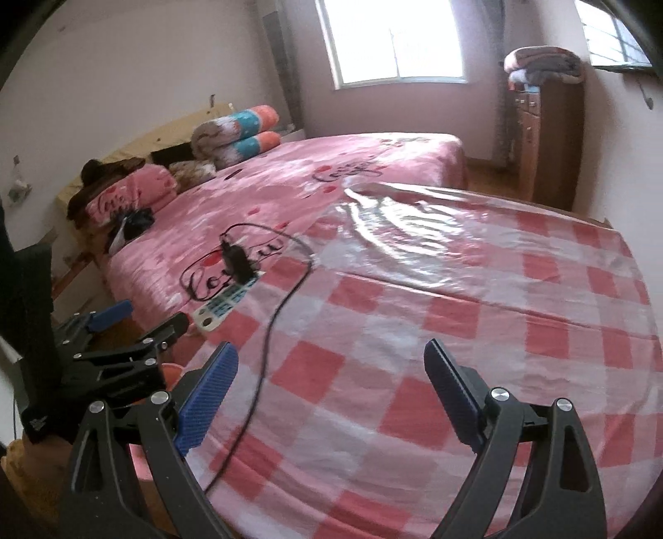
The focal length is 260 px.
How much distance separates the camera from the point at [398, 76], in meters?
1.97 meters.

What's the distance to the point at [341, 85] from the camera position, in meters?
2.28 meters.

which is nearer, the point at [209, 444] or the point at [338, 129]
The point at [209, 444].

